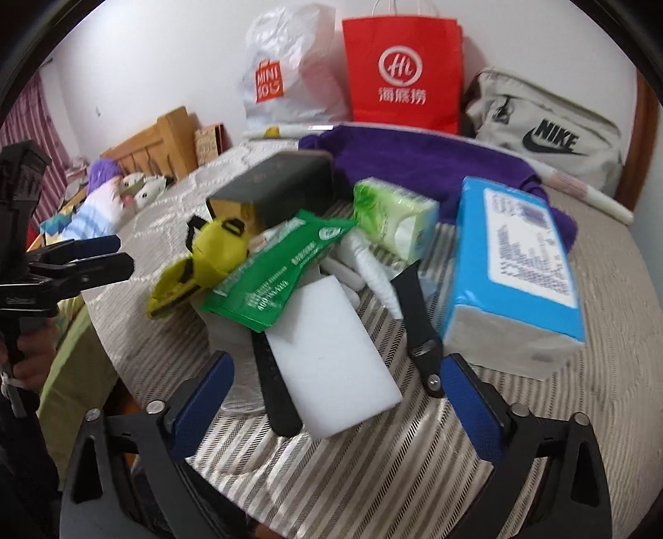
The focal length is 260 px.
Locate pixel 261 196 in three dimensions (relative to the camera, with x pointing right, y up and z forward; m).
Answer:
(-0.062, 0.070, 0.194)

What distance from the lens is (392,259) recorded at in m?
0.221

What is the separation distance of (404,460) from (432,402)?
40 mm

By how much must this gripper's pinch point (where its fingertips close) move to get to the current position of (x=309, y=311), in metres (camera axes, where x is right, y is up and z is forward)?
(-0.016, 0.021, 0.007)

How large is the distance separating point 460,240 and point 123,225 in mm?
1184

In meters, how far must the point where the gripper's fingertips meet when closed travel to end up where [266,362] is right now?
0.053

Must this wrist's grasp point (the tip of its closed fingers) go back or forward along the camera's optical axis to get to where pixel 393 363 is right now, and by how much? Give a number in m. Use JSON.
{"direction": "forward", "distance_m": 0.029}

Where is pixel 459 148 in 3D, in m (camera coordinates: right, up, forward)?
(0.201, 0.220, 0.343)

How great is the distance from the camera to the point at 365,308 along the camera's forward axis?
0.618 feet

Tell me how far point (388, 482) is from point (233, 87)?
38.45 inches

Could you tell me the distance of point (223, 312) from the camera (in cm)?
13.3

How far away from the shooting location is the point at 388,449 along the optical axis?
0.122 m

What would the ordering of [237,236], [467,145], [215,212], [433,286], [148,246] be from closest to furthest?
[237,236], [433,286], [215,212], [148,246], [467,145]

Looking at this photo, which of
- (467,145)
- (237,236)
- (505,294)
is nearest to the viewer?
(505,294)

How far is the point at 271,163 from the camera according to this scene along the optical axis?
24.4cm

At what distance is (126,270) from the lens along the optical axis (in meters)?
0.127

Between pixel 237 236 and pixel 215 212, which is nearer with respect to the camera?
pixel 237 236

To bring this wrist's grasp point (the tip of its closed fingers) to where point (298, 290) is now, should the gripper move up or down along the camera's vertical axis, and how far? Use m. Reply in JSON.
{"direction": "up", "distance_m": 0.032}

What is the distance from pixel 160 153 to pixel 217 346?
1205 mm

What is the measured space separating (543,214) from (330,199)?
21.9 cm

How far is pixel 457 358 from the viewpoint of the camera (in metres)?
0.096

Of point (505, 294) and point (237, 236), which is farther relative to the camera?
point (237, 236)

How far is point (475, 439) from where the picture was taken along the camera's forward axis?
6.9 cm

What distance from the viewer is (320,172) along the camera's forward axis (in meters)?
0.243

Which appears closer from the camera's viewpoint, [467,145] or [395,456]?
[395,456]

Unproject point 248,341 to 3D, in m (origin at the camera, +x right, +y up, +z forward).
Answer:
(-0.060, -0.040, 0.164)

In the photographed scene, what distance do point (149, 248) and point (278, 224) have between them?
220mm
